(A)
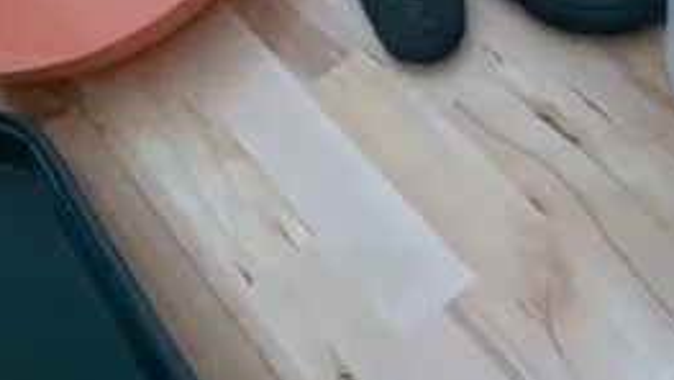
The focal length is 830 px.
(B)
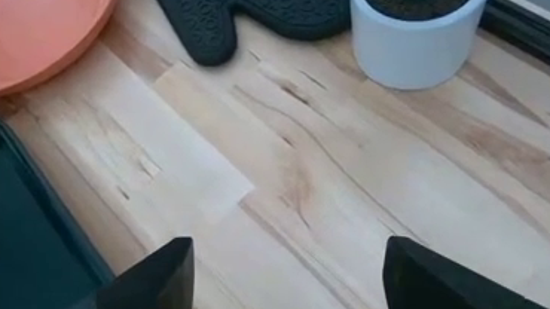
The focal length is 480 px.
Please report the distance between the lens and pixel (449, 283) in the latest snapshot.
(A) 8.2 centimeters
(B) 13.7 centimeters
A
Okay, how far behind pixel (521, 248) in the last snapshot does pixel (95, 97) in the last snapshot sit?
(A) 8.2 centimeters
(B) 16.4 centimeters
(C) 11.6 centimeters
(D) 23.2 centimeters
C
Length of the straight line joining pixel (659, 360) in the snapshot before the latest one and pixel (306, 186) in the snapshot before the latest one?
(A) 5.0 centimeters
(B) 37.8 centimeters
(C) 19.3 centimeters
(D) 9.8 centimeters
C
